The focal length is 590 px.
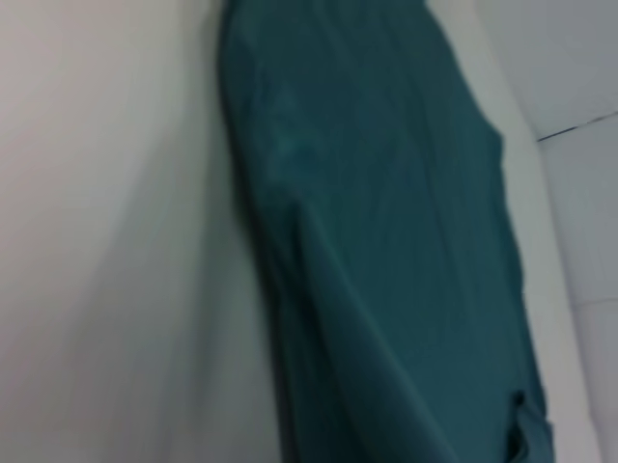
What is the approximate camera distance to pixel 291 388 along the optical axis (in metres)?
0.249

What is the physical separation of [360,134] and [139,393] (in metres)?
0.266

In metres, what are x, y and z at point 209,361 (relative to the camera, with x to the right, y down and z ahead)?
(-0.034, 0.046, 0.213)

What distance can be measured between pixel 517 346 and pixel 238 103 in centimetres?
45.7

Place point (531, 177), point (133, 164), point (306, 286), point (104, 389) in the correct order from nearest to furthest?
point (104, 389) → point (133, 164) → point (306, 286) → point (531, 177)

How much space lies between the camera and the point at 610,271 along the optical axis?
1.021 m

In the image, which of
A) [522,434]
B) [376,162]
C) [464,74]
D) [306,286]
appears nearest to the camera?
[306,286]

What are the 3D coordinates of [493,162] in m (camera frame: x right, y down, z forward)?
(0.250, -0.096, 0.771)

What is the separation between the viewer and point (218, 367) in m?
0.217

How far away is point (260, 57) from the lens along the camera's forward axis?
29.7cm

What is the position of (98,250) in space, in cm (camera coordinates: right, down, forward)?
(-6.3, 0.5, 18.3)

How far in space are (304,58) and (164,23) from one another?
0.124m

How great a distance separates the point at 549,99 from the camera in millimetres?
1145

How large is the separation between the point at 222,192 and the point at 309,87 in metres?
0.128

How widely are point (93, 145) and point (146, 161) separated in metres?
0.023

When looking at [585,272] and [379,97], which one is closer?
[379,97]

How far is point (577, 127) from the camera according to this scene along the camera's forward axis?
119.7 centimetres

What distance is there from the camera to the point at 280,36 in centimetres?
32.9

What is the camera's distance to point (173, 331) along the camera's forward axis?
0.202 m

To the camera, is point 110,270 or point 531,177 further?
point 531,177

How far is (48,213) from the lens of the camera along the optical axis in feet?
0.563

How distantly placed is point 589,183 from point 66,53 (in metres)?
1.122

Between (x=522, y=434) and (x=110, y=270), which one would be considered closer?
(x=110, y=270)
